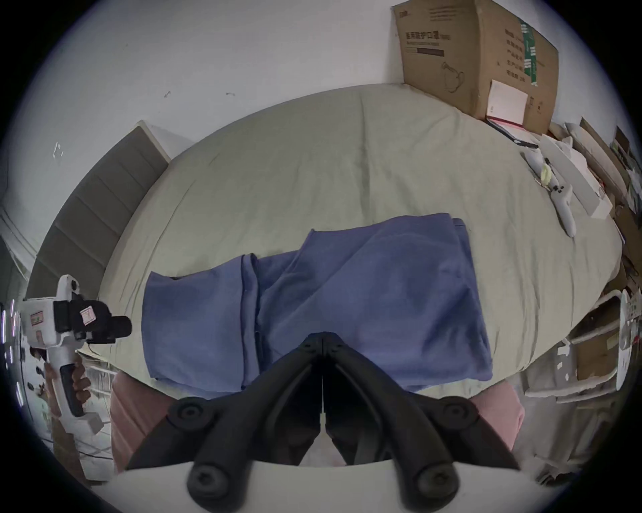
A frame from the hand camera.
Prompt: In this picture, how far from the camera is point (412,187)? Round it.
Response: 24 centimetres.

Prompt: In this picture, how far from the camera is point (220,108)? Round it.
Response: 73 centimetres.

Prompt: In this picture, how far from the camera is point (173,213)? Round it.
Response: 40 centimetres.

